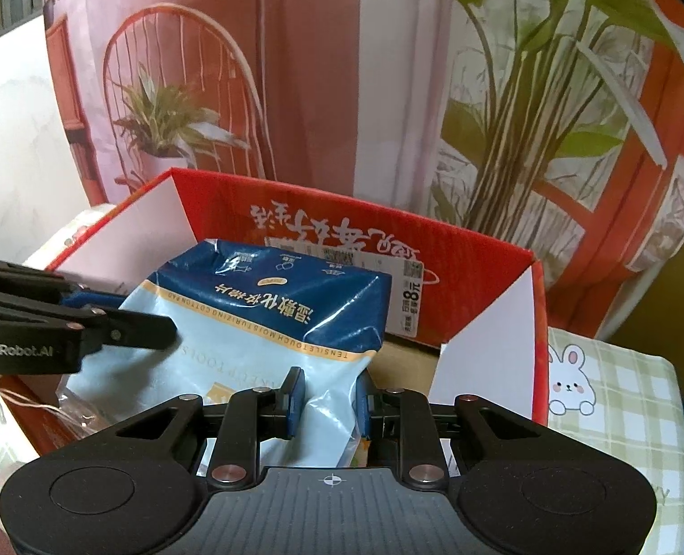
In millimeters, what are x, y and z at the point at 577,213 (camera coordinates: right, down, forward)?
(261, -75, 300)

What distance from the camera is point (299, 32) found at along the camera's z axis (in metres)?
0.287

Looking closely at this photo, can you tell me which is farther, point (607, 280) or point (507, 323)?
point (607, 280)

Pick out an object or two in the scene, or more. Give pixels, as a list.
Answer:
- checked cloth [623,386]
- clear bag [75,405]

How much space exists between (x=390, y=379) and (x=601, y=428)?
8.81 inches

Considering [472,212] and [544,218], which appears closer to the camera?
[544,218]

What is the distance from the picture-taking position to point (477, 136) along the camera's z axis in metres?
0.313

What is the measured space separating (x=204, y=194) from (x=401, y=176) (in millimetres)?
226

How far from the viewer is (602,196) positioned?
0.270 m

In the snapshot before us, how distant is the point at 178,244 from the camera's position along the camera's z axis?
0.292 meters

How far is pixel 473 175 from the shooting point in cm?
34.6

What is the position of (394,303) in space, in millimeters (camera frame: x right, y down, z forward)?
(42, 20, 264)

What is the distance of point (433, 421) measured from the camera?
7.5cm

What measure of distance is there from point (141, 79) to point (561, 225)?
24.57 inches

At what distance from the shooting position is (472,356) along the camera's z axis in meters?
0.215

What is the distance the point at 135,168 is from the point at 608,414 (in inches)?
32.31

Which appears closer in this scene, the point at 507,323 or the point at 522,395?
the point at 522,395

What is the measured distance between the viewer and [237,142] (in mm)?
410
